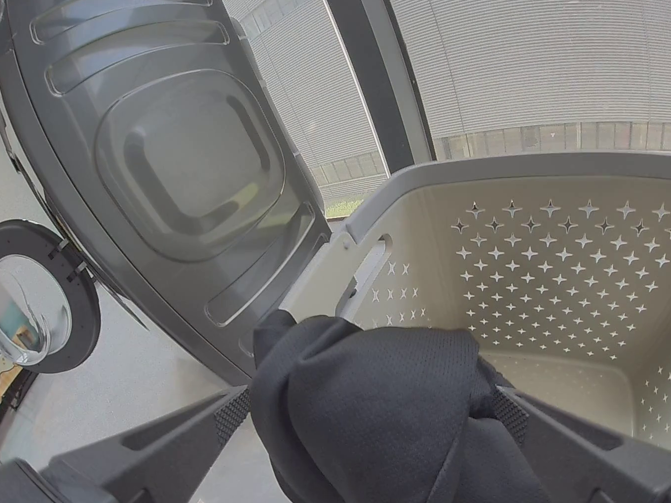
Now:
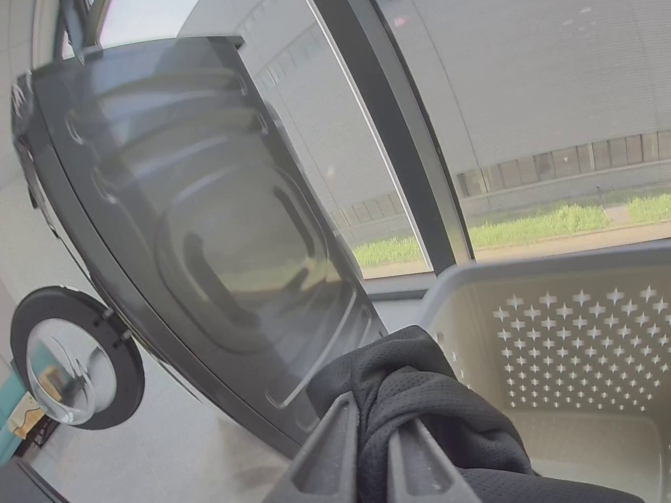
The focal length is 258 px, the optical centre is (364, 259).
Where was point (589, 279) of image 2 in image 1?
[560, 187]
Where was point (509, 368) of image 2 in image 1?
[468, 294]
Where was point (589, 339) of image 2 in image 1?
[558, 264]
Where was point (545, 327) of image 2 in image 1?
[509, 246]
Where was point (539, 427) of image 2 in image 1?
[500, 369]
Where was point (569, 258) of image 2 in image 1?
[536, 159]
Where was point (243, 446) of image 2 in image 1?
[198, 384]
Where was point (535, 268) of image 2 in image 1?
[498, 169]
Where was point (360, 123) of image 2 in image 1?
[334, 49]
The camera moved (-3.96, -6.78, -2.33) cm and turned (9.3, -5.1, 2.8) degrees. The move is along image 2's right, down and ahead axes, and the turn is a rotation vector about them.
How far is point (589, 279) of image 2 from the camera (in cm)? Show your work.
Match in image 1: (560, 187)
Lens distortion: too large to triangulate
Depth by eye ≈ 22.4 cm
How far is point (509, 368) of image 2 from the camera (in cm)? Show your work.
Match in image 1: (468, 294)
Lens distortion: too large to triangulate
Depth by eye ≈ 34.4 cm
